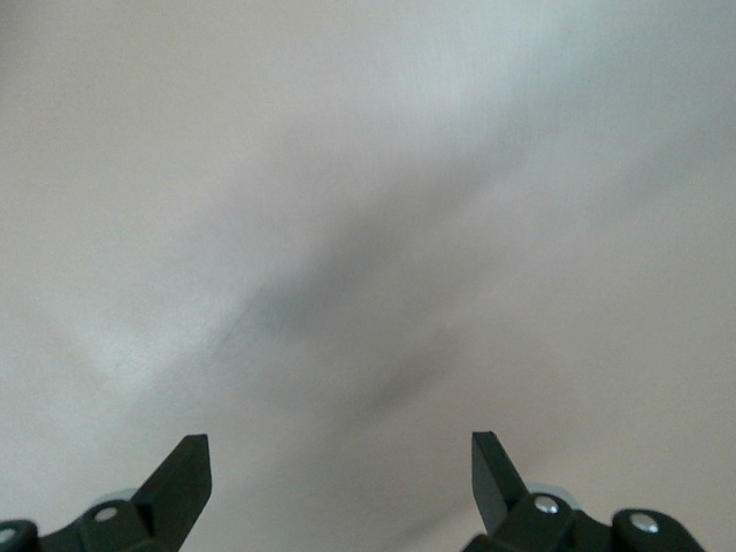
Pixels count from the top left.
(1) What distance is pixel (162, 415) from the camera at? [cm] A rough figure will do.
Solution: The depth is 34 cm.
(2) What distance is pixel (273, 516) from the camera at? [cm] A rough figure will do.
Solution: The depth is 36 cm.
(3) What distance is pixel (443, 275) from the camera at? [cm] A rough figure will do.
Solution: The depth is 28 cm.
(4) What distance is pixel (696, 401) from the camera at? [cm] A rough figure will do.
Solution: The depth is 29 cm.
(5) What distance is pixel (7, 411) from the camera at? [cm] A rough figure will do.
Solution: The depth is 35 cm.
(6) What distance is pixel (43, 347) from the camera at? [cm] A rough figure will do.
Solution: The depth is 33 cm.
